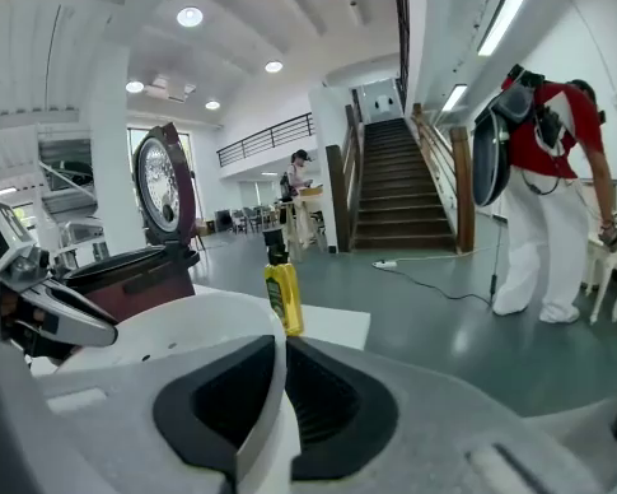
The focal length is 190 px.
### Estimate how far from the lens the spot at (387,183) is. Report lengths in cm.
296.1

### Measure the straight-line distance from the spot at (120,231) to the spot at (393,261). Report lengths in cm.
237.0

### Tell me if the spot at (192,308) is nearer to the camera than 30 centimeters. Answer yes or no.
Yes

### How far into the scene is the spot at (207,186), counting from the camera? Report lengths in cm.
620.6

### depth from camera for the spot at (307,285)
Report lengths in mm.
1761

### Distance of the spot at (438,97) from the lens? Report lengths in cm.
270.3

